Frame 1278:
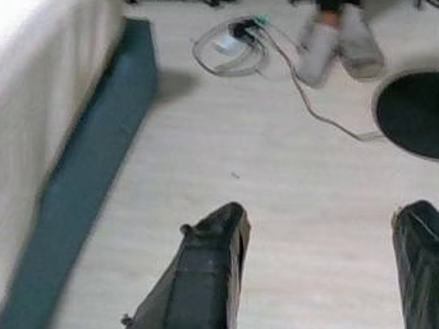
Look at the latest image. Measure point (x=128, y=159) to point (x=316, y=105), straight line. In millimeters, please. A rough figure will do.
481
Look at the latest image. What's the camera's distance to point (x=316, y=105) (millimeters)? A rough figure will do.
1289
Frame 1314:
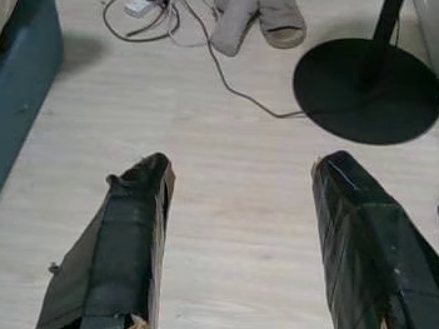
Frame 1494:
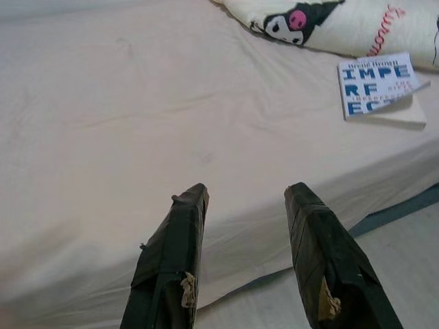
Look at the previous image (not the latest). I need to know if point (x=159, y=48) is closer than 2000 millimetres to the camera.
yes
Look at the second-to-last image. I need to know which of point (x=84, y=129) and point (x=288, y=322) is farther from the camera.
point (x=84, y=129)
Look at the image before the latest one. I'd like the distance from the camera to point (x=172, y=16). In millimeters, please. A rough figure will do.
1310
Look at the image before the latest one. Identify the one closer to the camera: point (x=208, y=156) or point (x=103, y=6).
point (x=208, y=156)
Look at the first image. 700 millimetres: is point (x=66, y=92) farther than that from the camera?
yes
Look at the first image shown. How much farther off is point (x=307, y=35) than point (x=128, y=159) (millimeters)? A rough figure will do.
203
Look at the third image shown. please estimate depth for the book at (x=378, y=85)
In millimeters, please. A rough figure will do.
566
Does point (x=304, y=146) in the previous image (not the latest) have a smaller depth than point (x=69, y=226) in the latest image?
no
